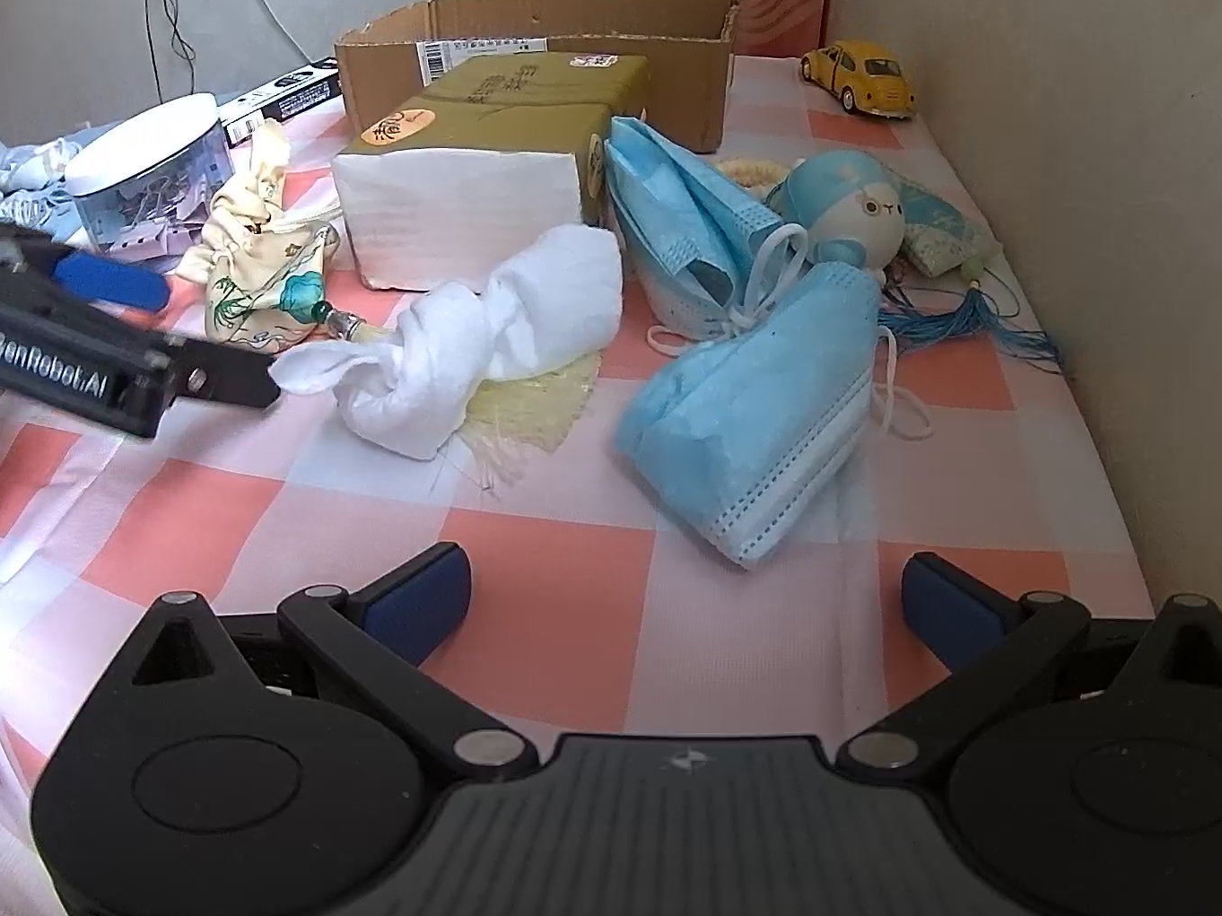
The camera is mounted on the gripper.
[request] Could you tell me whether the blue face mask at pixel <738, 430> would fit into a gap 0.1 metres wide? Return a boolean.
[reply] true
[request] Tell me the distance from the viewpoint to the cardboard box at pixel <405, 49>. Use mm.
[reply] around 307 millimetres
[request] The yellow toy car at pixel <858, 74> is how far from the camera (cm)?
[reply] around 40.4 centimetres
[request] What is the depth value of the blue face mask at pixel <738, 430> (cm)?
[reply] around 15.4 centimetres
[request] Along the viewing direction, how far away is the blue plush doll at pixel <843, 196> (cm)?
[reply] around 22.7 centimetres
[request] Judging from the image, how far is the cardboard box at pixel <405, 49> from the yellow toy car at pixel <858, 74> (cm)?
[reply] around 28.8 centimetres
